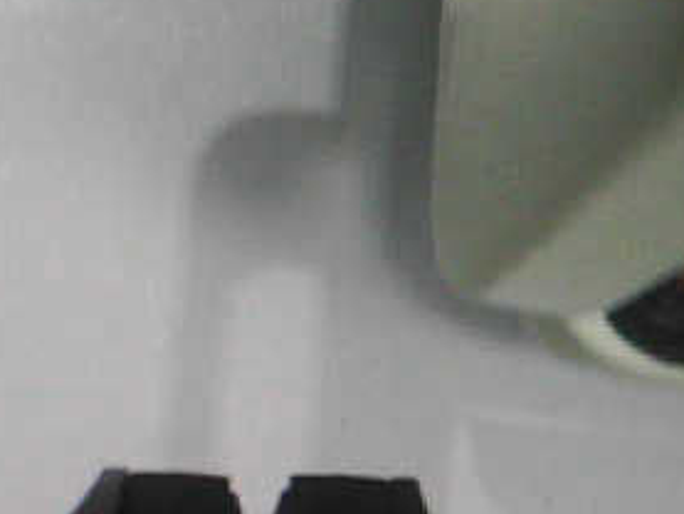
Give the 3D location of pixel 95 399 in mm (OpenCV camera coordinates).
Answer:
(-69, 40, 334)

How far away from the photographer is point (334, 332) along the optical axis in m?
0.36

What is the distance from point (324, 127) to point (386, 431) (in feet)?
0.31

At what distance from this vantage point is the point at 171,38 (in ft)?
1.20

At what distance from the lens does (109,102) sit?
35.5 cm

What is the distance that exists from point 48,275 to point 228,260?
0.05 meters

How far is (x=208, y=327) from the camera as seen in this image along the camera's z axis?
348 mm

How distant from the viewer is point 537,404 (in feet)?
1.21

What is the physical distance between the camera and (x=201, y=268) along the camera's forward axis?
0.35 m

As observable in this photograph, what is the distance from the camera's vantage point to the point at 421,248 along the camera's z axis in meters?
0.37

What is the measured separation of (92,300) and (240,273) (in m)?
0.04

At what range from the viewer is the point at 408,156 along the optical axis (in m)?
0.38

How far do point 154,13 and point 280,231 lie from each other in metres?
0.08

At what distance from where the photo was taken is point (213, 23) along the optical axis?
0.37m

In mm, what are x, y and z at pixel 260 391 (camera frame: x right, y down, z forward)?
(-24, 39, 348)

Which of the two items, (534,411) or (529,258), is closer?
(529,258)

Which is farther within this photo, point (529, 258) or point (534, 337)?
point (534, 337)

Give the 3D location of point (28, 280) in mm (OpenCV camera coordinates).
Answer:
(-88, 7, 336)

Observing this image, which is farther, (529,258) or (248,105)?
(248,105)

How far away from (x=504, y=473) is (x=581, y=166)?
19.3 cm

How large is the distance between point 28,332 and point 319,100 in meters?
0.11
